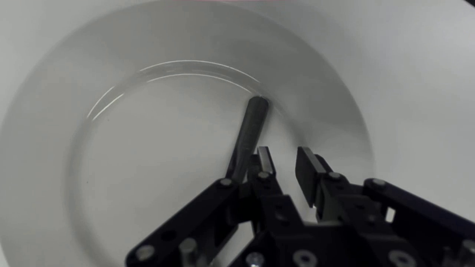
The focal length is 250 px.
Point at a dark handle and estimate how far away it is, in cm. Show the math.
Location: (258, 104)
Edge pixels: (238, 136), (257, 142)
Size in the image = sqrt((257 - 238)^2 + (142 - 136)^2) = 20 px
True size: about 1.5 cm
Distance = focal length * true size / size in the image = 250 * 1.5 / 20 = 18.8 cm
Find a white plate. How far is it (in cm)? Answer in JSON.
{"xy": [123, 121], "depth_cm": 18.9}
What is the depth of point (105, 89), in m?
0.185
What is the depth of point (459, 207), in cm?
20.6
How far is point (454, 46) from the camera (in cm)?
20.0
